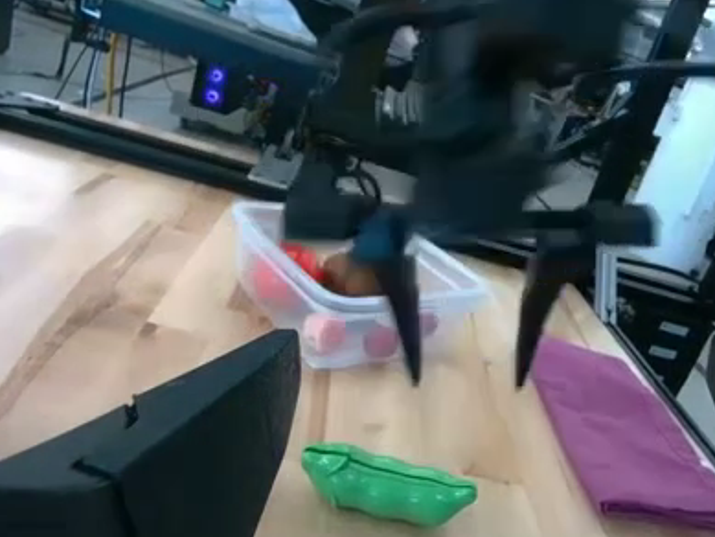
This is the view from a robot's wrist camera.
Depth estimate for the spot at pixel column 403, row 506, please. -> ~0.321 m
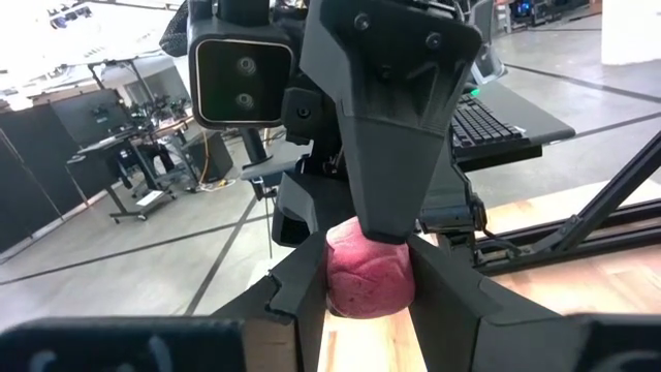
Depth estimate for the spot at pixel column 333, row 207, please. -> ~0.172 m
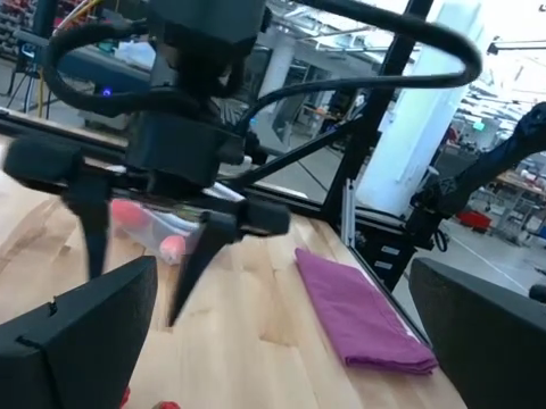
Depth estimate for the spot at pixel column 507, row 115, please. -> ~4.603 m
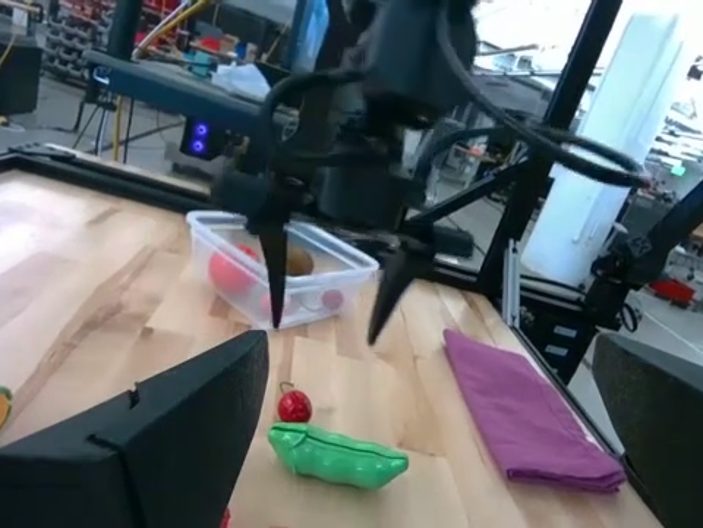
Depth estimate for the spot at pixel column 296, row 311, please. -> ~0.512 m
